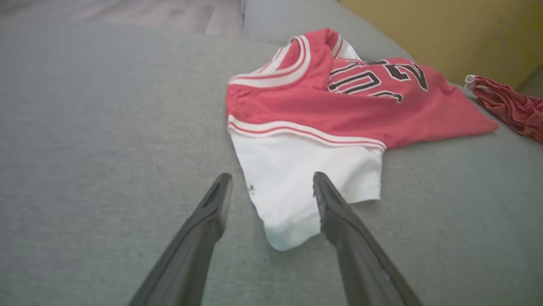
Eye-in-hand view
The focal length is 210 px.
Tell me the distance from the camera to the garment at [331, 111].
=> 0.222 meters
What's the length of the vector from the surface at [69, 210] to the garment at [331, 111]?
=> 0.234 meters
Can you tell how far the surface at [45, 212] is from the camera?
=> 0.127 meters
